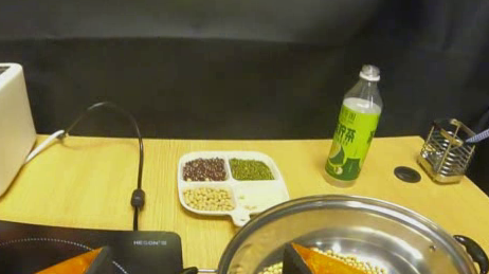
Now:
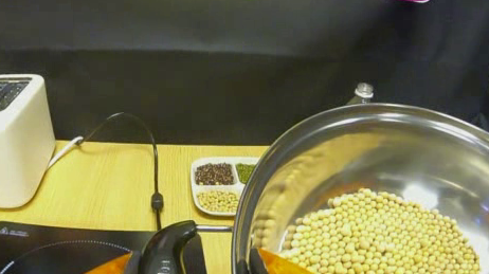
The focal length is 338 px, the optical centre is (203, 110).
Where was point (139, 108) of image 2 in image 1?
[127, 101]
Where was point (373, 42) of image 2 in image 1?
[377, 28]
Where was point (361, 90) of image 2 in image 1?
[367, 72]
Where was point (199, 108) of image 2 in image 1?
[191, 101]
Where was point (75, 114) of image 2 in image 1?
[59, 107]
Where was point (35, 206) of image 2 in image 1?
[7, 202]
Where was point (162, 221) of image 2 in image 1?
[141, 220]
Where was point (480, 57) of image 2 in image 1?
out of view
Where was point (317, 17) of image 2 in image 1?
[315, 2]
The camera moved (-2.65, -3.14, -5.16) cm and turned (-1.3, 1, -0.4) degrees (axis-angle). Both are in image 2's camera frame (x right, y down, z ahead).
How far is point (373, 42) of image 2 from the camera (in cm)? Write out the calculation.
Same point in image 1: (377, 28)
Lens distortion: too large to triangulate
Depth ≈ 67.3 cm
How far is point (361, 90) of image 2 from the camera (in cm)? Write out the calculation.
Same point in image 1: (367, 72)
Lens distortion: too large to triangulate
Depth ≈ 47.6 cm
